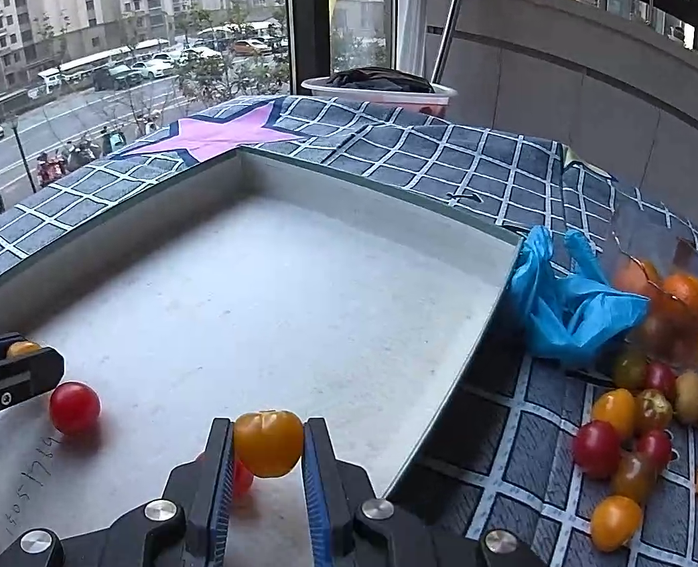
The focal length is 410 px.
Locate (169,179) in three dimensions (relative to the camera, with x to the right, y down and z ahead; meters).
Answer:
(-0.112, -0.069, 0.242)

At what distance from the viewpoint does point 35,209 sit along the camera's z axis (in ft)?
0.924

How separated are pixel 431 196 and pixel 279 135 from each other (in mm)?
188

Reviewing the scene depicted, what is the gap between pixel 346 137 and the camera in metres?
0.398

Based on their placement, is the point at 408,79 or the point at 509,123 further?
the point at 509,123

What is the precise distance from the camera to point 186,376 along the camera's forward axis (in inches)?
6.35

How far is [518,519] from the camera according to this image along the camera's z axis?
4.91 inches

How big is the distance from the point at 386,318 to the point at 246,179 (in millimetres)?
162

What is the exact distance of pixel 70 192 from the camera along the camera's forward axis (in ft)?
1.005

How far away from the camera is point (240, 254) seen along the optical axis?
23.4 cm

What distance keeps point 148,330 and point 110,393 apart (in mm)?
40

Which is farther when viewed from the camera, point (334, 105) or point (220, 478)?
point (334, 105)

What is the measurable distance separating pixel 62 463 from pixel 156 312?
91mm

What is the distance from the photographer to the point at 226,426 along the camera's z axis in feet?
0.351

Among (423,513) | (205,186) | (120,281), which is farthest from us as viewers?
(205,186)

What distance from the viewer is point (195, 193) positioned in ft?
0.868

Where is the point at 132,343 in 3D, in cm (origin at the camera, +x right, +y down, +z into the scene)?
(-10.0, 2.7, 17.2)
